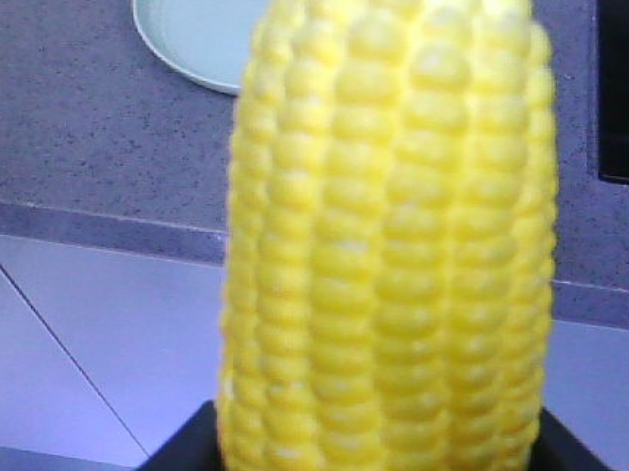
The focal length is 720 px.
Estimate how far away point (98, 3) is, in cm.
59.0
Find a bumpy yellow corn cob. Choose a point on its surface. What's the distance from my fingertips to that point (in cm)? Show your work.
Where the fingertips would meet: pixel (373, 452), depth ≈ 12.0 cm
Bumpy yellow corn cob: pixel (395, 162), depth ≈ 8.4 cm
Forward = object depth - fingertip depth = 8.4 - 12.0 = -3.6 cm
Right of the fingertips ≈ 0.3 cm
Down from the fingertips ≈ -4.3 cm
Straight-line distance = sqrt(forward^2 + right^2 + down^2) = sqrt((-3.6)^2 + 0.3^2 + (-4.3)^2) = 5.6 cm
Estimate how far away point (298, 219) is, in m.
0.09
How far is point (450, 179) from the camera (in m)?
0.09
